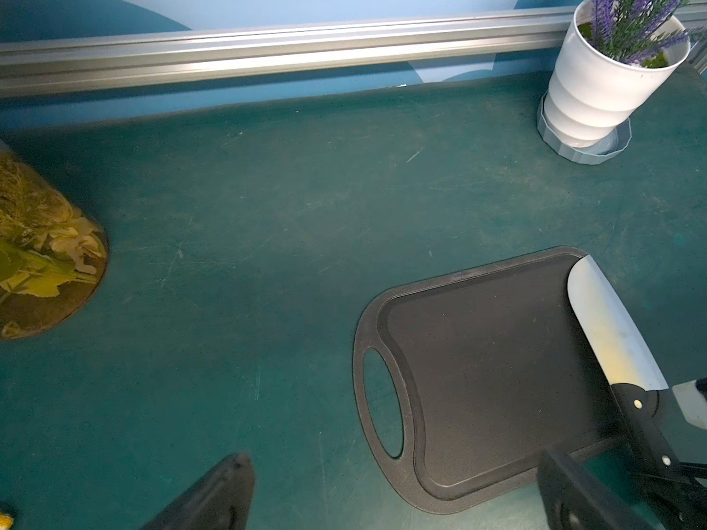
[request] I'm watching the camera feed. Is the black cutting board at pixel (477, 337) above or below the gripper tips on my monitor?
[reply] above
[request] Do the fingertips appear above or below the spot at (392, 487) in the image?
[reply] above
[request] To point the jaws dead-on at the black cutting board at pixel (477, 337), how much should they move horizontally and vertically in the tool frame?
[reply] 3.3 inches right, 4.0 inches down
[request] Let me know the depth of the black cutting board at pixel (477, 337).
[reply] 12.2 inches
